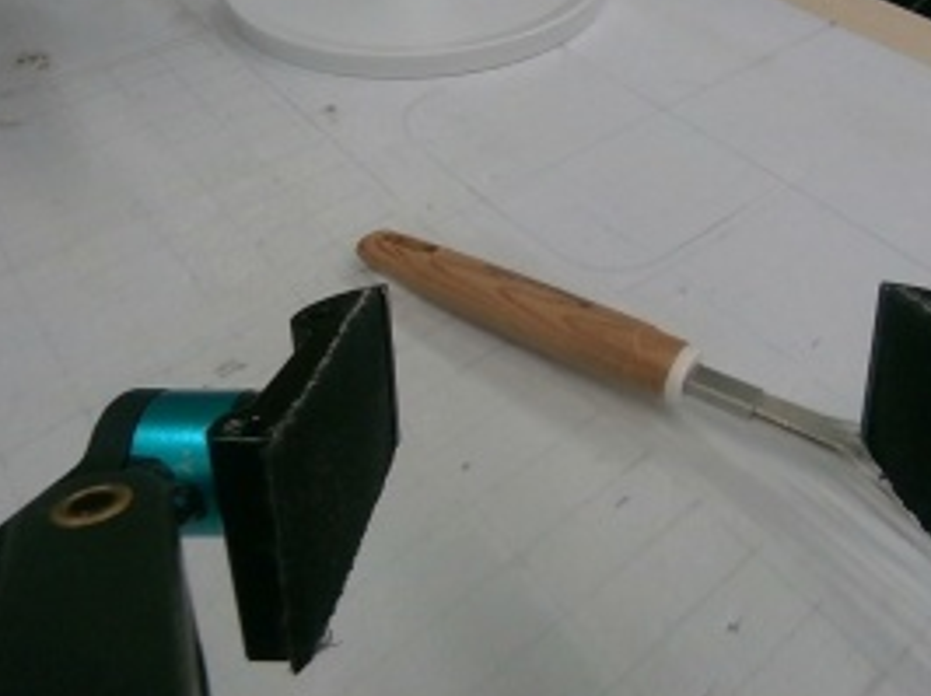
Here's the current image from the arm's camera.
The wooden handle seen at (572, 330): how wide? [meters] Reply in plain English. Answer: For the wooden handle seen at (572, 330), the width is 0.020 m.
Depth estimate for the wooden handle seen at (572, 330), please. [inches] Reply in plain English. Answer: Looking through the camera, the wooden handle seen at (572, 330) is about 8.8 in away.
